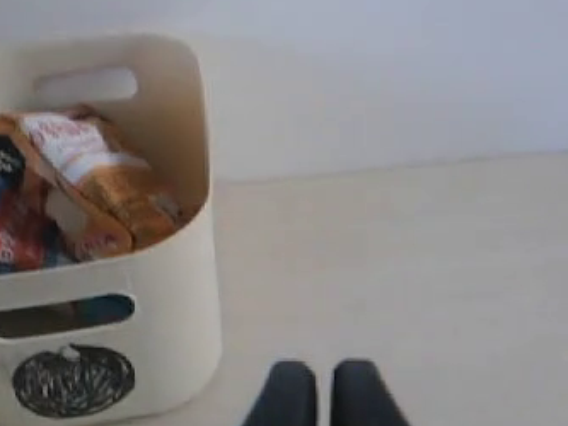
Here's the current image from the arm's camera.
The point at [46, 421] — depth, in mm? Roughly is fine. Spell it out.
Five hundred twenty-two millimetres.

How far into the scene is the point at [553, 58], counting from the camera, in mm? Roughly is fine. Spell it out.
Six hundred fifty-four millimetres.

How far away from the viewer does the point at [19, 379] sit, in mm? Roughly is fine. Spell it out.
Four hundred ninety-two millimetres.

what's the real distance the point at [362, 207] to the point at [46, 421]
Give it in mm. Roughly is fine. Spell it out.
Two hundred ninety-three millimetres.

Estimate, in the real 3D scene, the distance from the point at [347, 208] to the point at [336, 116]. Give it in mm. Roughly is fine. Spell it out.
Seventy-six millimetres.

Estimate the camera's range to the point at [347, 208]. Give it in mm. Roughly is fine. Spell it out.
Six hundred eighty-three millimetres.

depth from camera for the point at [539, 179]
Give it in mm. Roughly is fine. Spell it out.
Six hundred ninety-three millimetres.

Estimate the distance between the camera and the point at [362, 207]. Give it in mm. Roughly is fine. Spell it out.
Six hundred eighty-four millimetres.

